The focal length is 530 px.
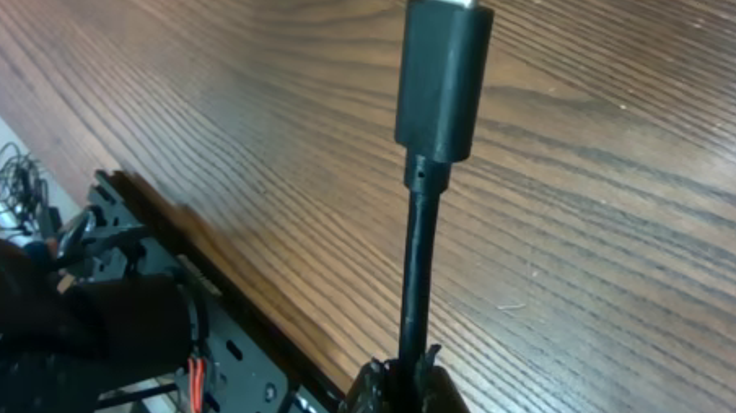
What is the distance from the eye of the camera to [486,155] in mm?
252

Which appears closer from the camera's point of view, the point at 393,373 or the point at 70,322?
the point at 393,373

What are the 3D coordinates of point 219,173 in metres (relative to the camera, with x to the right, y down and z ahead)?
(-0.101, -0.023, 0.372)

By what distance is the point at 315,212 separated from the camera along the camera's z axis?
31.9 cm

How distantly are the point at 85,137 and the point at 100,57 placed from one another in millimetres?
70

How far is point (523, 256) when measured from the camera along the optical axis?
24.2 centimetres

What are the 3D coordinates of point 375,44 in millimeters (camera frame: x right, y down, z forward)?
(5, -90, 291)

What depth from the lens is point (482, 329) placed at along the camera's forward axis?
0.837 ft

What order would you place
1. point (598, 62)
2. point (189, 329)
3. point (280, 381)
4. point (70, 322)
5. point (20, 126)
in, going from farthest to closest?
point (20, 126) > point (189, 329) > point (280, 381) > point (70, 322) > point (598, 62)

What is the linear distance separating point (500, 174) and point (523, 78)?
0.05m

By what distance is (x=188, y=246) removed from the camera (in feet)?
1.27

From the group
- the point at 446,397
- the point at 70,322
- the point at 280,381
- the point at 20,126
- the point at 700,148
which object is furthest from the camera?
the point at 20,126

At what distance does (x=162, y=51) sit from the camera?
0.41m

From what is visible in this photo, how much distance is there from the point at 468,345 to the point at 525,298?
4.0 centimetres

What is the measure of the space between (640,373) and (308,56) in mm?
245

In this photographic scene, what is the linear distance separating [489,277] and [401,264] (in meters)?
0.05

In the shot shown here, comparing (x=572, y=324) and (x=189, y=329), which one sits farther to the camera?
(x=189, y=329)

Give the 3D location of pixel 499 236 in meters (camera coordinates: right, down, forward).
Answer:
(0.063, 0.014, 0.249)

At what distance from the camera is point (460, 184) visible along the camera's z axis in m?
0.26

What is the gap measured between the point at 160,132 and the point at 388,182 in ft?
0.70

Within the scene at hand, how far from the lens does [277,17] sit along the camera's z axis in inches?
13.25

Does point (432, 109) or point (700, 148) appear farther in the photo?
point (700, 148)

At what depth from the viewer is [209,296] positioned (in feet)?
1.10
